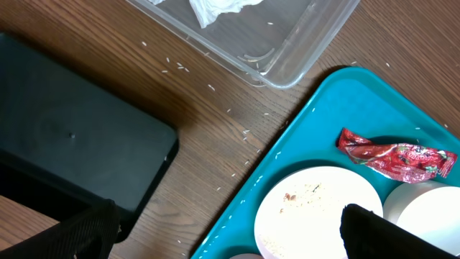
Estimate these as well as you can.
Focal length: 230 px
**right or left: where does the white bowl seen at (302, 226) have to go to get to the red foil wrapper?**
right

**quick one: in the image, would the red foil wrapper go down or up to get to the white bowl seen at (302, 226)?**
down

